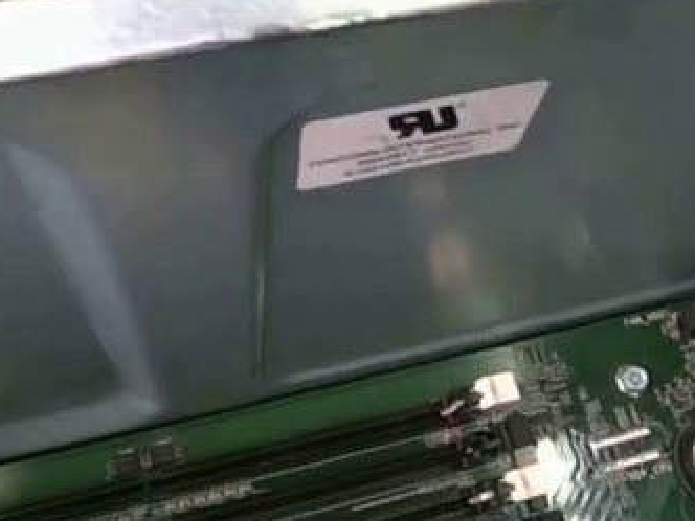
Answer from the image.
How far away does the case wall at (70, 233) sit from the point where this was shot (centimetres)? Number only.

10.3

The white label at (421, 134) vs pixel (639, 220): is the first one nearer the camera?

Yes.

Which sits further from the lens, pixel (480, 406) or pixel (315, 1)?

pixel (480, 406)

Pixel (285, 473) is how far from the camera (centimetres)? Number only.

19.0

What's the depth to pixel (38, 224) (centimetres)? Number only.

10.0

From the camera, how far is pixel (629, 99) (centimetres)? Number only.

10.7

